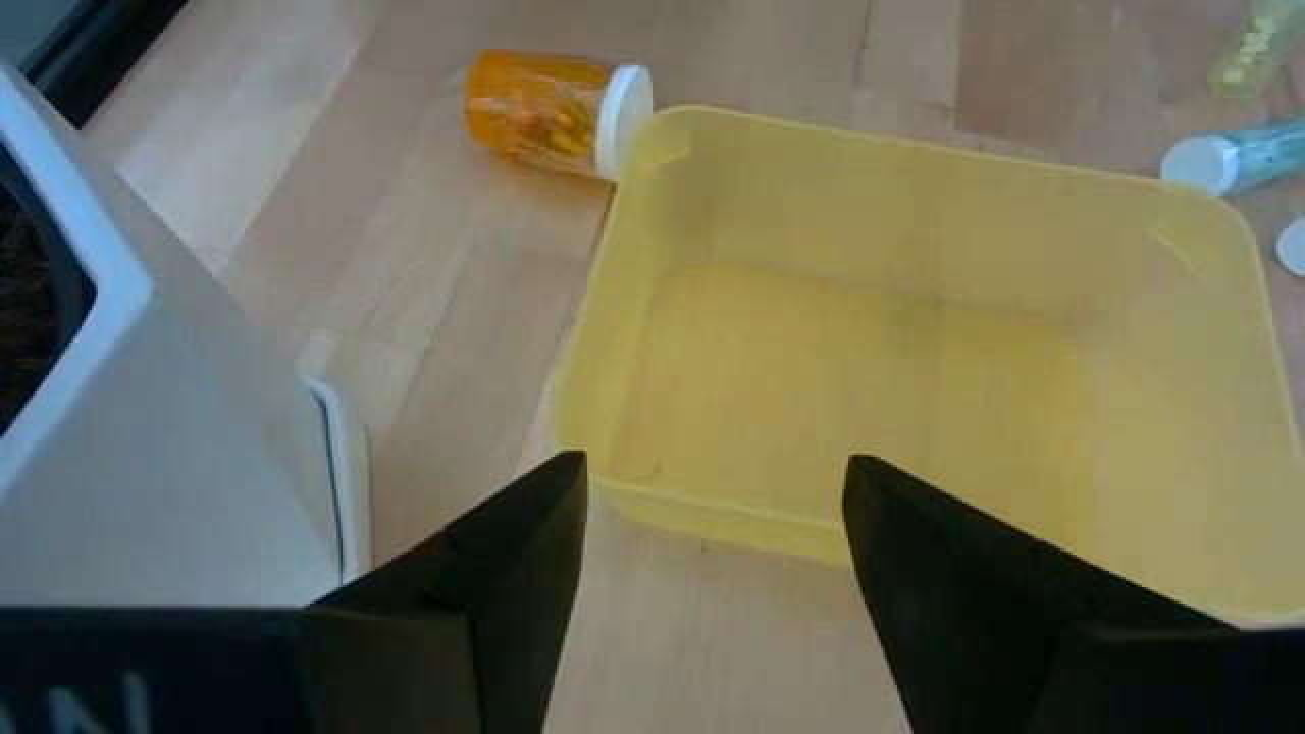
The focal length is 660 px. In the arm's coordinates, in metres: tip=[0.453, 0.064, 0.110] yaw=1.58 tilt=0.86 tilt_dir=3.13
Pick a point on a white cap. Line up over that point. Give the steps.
White cap: at (627, 100)
Going straight down, the gripper lands at: (686, 609)
Error right in the picture ≈ -0.021 m
Error up in the picture ≈ 0.176 m
Picture right, in the arm's axes = (cos(yaw), sin(yaw)) = (cos(1.58), sin(1.58)) = (-0.009, 1.000)
Picture up, in the arm's axes = (-sin(yaw), cos(yaw)) = (-1.000, -0.009)
Move = error right × picture right + error up × picture up = -0.021 × (-0.009, 1.000) + 0.176 × (-1.000, -0.009) = (-0.176, -0.023) m
Goal = tip + move = (0.453, 0.064) + (-0.176, -0.023) = (0.277, 0.041) m
Length of the move = √((-0.176)² + (-0.023)²) = 0.177 m
Lined up before moving (within 0.02 m)? 0.177 ≥ 0.02, so no
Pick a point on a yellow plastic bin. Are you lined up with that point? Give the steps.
Yellow plastic bin: at (975, 317)
Going straight down, the gripper lands at: (686, 609)
Error right in the picture ≈ 0.115 m
Error up in the picture ≈ 0.107 m
Picture right, in the arm's axes = (cos(yaw), sin(yaw)) = (cos(1.58), sin(1.58)) = (-0.009, 1.000)
Picture up, in the arm's axes = (-sin(yaw), cos(yaw)) = (-1.000, -0.009)
Move = error right × picture right + error up × picture up = 0.115 × (-0.009, 1.000) + 0.107 × (-1.000, -0.009) = (-0.108, 0.114) m
Goal = tip + move = (0.453, 0.064) + (-0.108, 0.114) = (0.345, 0.178) m
Length of the move = √((-0.108)² + 0.114²) = 0.157 m
Lined up (within 0.02 m)? 0.157 ≥ 0.02, so no
